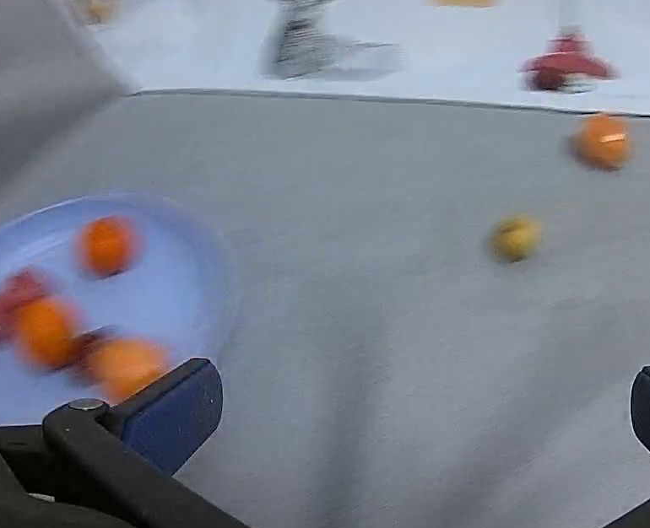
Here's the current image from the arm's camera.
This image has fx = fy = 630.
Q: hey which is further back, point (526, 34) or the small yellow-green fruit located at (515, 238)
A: Point (526, 34)
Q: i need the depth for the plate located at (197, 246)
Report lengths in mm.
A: Roughly 371mm
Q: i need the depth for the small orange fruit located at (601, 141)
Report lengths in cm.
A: Roughly 40.8cm
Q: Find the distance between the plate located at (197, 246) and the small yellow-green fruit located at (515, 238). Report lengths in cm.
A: Roughly 18.9cm
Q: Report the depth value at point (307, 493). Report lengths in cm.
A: Roughly 27.0cm
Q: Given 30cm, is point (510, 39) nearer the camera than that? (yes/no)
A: No
